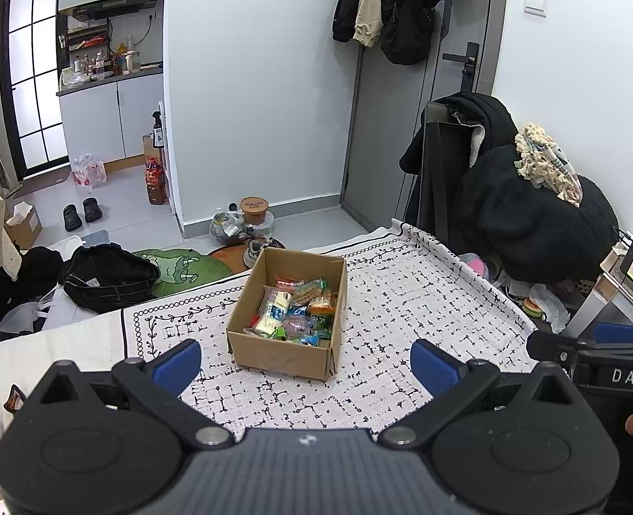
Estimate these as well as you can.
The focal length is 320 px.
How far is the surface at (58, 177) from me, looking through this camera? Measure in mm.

It's roughly 2070 mm from the lens.

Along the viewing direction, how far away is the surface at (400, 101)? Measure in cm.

Estimated at 130.3 cm.

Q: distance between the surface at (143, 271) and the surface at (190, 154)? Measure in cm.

About 57.7 cm, straight-line.

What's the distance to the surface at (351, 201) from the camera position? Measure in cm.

Looks like 183.6 cm.

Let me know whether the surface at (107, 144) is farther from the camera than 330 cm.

Nope.

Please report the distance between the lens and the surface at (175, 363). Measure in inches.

About 4.2 in.

